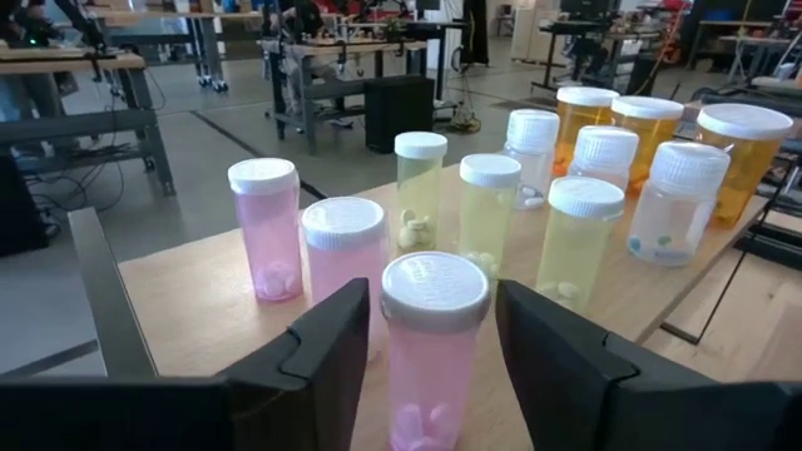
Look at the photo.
Q1. Between the claim that the white cap located at (x=435, y=286) is further left than the pink bottle located at (x=263, y=177) and the claim that the pink bottle located at (x=263, y=177) is further left than the white cap located at (x=435, y=286), which is correct, the first claim or the second claim?
A1. The second claim

Q2. Leaving out the nearer of the pink bottle located at (x=263, y=177) and the white cap located at (x=435, y=286) to the camera, is the white cap located at (x=435, y=286) the one left?
A2. No

Q3. In a list sorted by decreasing x-coordinate, would an object exactly at the image centre come before or after the pink bottle located at (x=263, y=177)?
A3. Before

Q4. Suppose the pink bottle located at (x=263, y=177) and the white cap located at (x=435, y=286) traded spots. Would the pink bottle located at (x=263, y=177) then be farther from the camera than the white cap located at (x=435, y=286)?
A4. No

